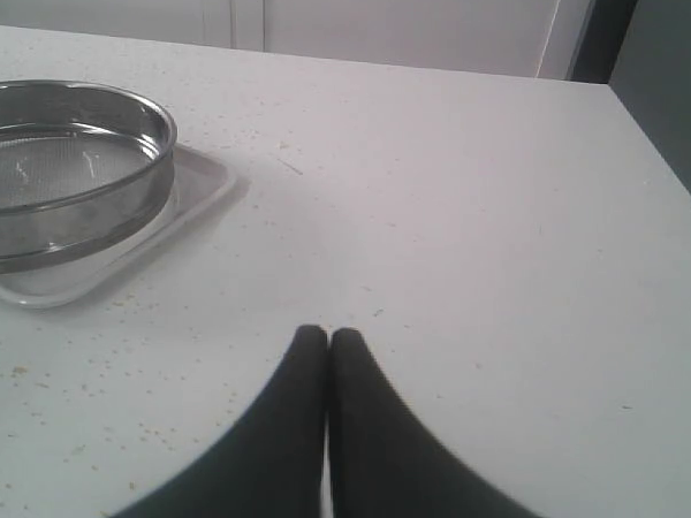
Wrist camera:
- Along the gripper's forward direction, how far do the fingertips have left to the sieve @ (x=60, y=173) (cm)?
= 34.0
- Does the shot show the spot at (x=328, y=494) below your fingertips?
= yes
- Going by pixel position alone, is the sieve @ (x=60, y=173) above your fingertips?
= yes
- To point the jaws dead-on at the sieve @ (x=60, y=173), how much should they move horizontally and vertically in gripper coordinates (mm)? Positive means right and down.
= [-209, 54]
